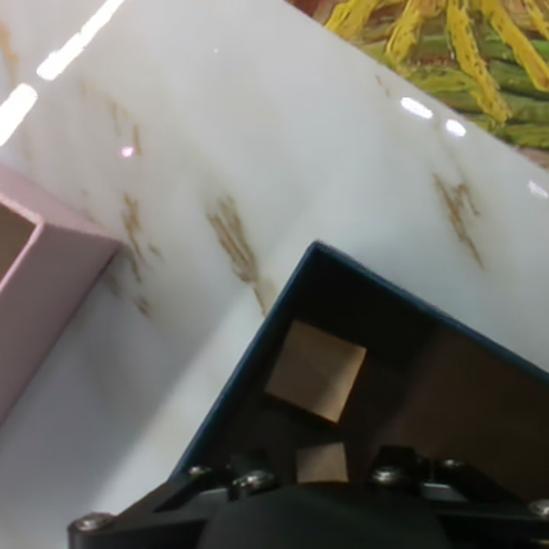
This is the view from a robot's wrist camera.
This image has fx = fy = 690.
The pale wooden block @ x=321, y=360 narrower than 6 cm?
Yes
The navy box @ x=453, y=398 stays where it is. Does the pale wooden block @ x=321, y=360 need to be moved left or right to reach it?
Right
